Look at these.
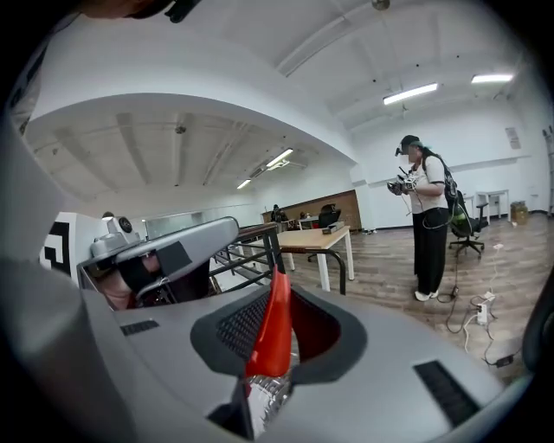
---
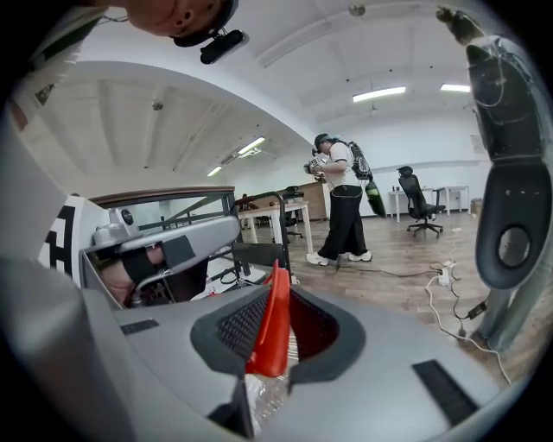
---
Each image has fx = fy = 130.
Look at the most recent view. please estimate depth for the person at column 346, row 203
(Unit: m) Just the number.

1.28

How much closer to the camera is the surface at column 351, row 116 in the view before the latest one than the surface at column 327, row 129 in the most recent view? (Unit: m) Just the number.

0.94

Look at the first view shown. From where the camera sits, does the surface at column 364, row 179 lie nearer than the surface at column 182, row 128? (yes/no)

no

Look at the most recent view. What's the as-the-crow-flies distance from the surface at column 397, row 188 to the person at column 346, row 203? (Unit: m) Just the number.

3.21

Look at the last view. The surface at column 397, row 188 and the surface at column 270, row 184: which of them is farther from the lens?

surface at column 270, row 184

